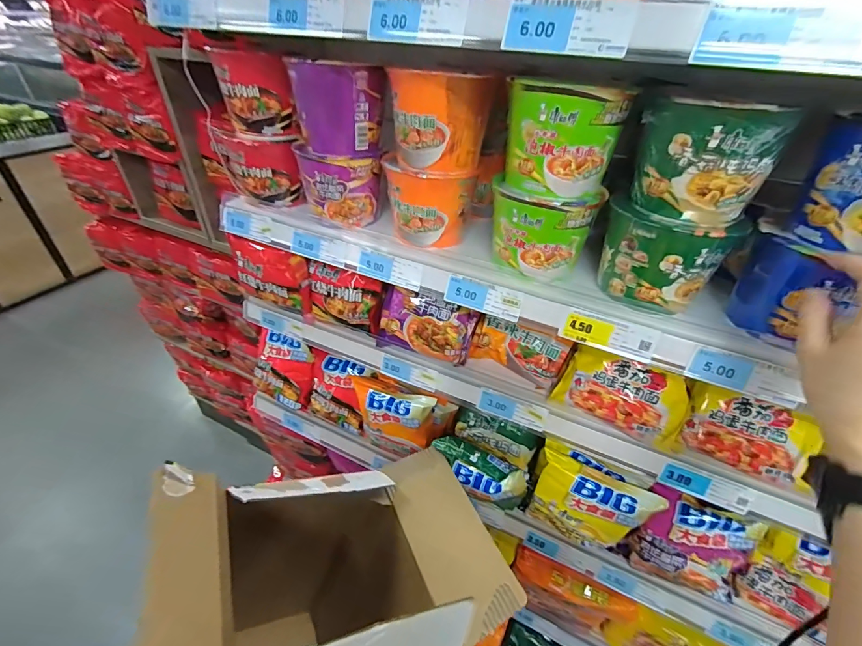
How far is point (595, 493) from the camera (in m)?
0.557
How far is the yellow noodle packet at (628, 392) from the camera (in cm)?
52.3
